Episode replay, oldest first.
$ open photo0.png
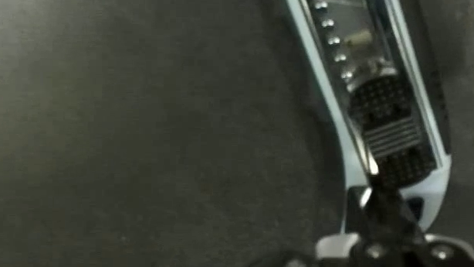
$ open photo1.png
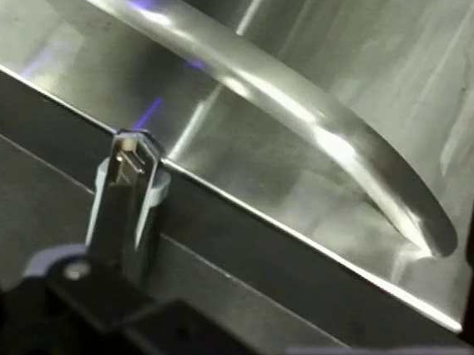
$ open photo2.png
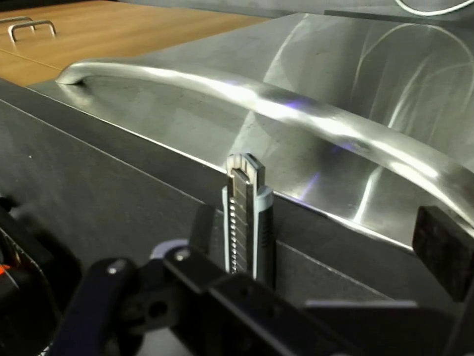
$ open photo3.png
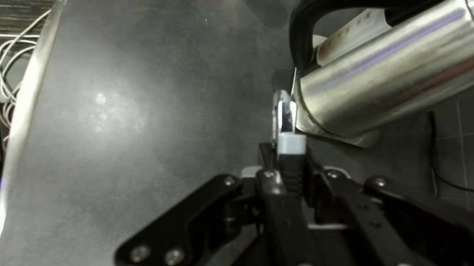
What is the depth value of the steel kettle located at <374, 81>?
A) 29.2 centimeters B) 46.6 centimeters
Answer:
A)
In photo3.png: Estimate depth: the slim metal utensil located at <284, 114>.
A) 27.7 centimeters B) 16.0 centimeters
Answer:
B)
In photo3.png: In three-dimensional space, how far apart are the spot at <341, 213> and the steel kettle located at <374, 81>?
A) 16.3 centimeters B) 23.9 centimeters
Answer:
B)
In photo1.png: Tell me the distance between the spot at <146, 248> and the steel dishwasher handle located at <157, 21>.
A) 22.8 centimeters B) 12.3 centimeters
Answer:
B)
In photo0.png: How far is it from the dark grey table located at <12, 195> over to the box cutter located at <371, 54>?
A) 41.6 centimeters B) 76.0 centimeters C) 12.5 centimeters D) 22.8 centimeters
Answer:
C)
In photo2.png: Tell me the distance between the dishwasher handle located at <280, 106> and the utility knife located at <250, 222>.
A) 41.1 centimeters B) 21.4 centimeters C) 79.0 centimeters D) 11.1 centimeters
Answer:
D)
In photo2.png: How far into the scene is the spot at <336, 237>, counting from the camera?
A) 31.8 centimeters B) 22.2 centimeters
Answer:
B)
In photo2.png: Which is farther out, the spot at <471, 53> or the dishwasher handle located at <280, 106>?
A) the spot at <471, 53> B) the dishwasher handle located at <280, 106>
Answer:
A)
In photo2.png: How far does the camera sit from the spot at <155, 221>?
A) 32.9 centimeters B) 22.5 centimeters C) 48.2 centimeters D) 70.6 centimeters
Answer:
A)
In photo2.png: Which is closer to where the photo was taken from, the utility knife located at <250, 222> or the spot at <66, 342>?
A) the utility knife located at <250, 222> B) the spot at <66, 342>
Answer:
B)
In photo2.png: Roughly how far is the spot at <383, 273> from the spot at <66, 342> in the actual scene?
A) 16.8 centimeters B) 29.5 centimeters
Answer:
A)
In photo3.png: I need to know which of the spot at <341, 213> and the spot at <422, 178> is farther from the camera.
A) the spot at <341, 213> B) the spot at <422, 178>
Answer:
B)
